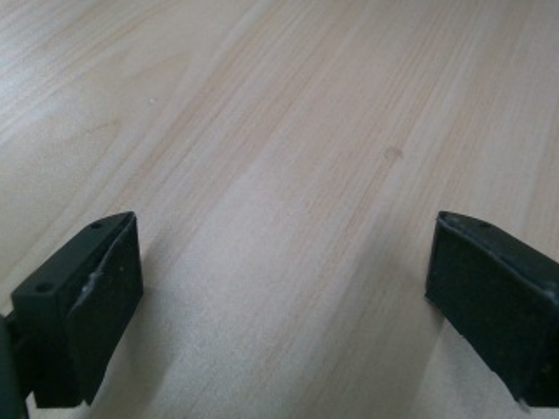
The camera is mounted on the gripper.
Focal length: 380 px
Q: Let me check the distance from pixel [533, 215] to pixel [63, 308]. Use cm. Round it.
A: 13
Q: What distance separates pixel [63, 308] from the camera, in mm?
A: 59
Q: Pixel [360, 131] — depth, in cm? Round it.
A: 13
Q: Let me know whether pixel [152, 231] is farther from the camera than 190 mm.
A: No.
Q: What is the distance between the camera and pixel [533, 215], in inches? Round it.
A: 5
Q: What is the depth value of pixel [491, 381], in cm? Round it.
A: 10
